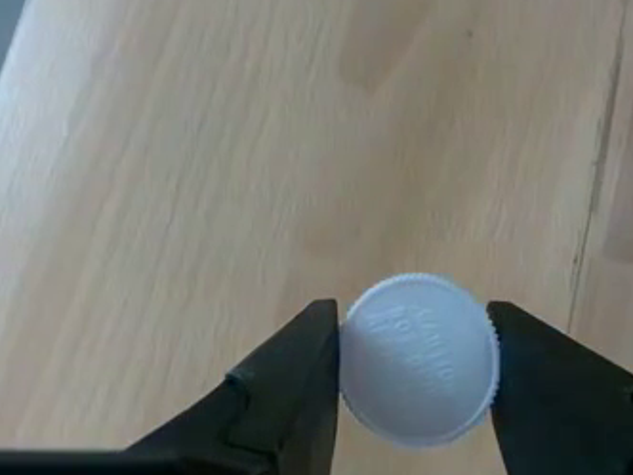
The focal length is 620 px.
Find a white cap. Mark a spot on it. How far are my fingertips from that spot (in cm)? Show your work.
Where the fingertips would meet: at (423, 332), depth ~ 11.0 cm
White cap: at (420, 340), depth ~ 9.8 cm
Forward = object depth - fingertip depth = 9.8 - 11.0 = -1.2 cm
Right of the fingertips ~ -0.2 cm
Down from the fingertips ~ -0.1 cm
Distance = sqrt(forward**2 + right**2 + down**2) = sqrt((-1.2)**2 + (-0.2)**2 + (-0.1)**2) = 1.2 cm
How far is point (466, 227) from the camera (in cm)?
17.6
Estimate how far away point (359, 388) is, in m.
0.098
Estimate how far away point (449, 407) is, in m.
0.095
